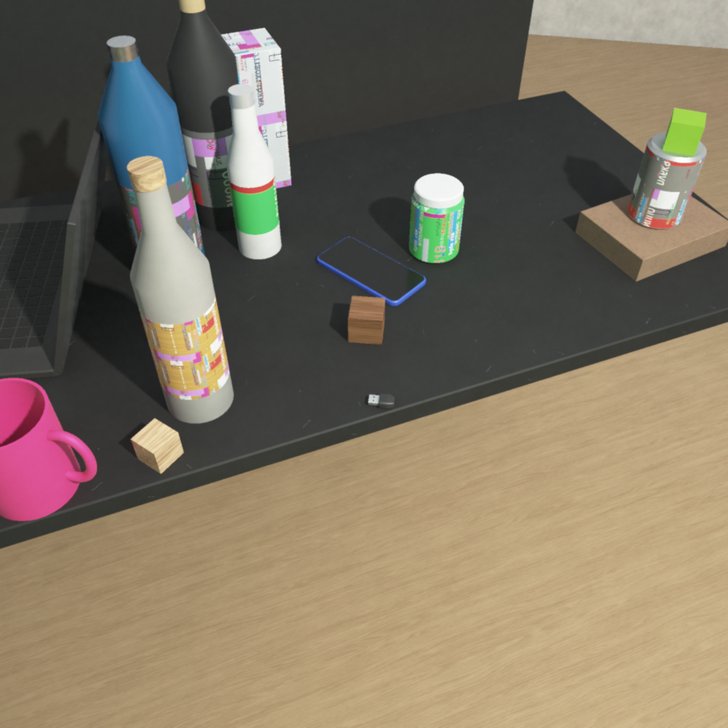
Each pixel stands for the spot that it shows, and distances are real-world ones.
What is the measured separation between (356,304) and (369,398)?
128 mm

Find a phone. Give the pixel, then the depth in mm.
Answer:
(371, 271), 1000 mm

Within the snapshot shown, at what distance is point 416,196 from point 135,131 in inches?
13.99

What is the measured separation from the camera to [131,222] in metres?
0.916

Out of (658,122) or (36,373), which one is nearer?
(36,373)

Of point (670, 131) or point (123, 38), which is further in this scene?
point (670, 131)

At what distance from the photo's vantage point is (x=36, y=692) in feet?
4.773

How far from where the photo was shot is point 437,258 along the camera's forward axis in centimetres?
101.0

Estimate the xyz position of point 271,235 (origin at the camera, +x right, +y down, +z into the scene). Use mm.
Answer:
(-126, -176, 1014)

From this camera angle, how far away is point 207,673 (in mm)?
1481

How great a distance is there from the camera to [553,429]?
1.916 meters

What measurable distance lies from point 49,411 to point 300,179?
24.24 inches

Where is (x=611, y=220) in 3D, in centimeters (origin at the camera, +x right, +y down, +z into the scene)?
(34.4, -19.9, 103.1)

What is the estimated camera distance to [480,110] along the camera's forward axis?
1.333 metres

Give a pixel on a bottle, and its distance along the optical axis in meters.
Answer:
(204, 110), 0.944 meters

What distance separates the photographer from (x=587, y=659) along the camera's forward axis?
1.501m

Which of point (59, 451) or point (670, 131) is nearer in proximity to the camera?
point (59, 451)

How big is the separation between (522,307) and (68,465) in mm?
574

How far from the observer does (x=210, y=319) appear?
2.436 ft
